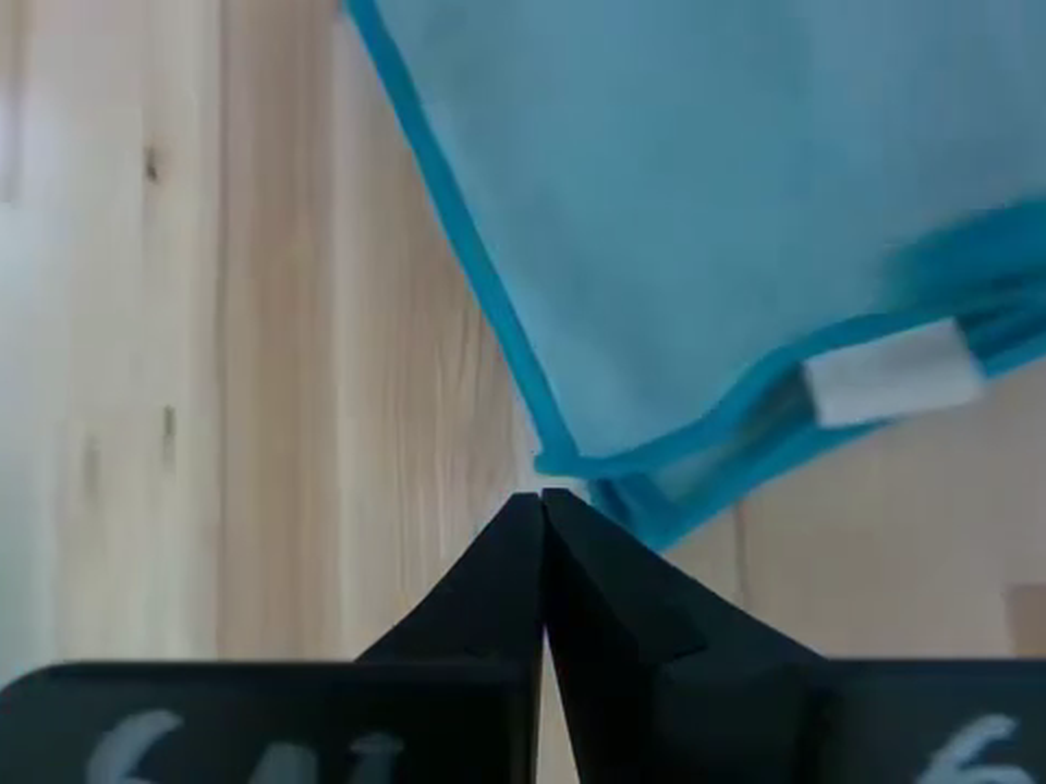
1. So if the white tag at (892, 377) were to go to where the blue towel at (752, 181) is, what's that move in the camera's left/right, up/down and forward/back? (in centimetres) No need to be exact.
2 left; 4 up; 2 forward
2. If the gripper fingers can only open to 4 cm, is the white tag too wide to fit between them? (yes/no)
No.
